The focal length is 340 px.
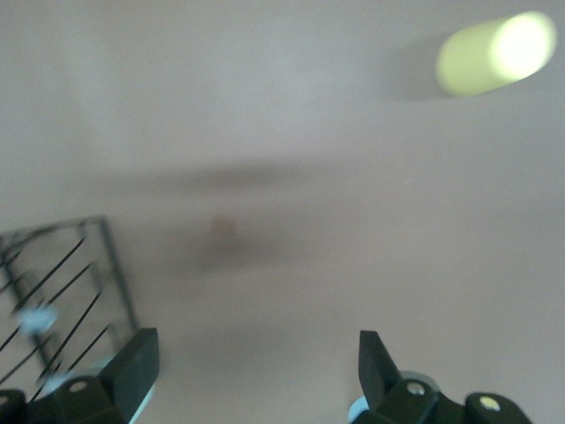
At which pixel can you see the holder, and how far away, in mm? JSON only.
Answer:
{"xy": [62, 283], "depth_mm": 428}

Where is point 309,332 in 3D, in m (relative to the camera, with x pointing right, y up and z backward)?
(0.034, -0.165, -0.472)

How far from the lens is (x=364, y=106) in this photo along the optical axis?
1.316 ft

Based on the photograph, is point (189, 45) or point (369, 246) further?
point (369, 246)

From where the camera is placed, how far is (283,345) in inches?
18.66

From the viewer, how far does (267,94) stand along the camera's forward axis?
1.280ft

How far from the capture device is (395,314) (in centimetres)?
47.4

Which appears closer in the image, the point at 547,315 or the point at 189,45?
the point at 189,45

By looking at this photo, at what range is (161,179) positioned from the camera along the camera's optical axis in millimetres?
405

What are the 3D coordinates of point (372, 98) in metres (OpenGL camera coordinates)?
(0.103, 0.135, -0.400)

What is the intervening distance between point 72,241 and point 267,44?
32.9 centimetres

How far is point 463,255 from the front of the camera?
1.506 feet

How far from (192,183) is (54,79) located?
18.3cm

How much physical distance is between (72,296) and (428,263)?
1.532ft

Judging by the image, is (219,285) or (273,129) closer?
(273,129)

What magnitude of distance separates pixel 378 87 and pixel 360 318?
30.1 cm

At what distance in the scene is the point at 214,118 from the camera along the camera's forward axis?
39.2 cm

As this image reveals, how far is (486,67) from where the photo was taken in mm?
329
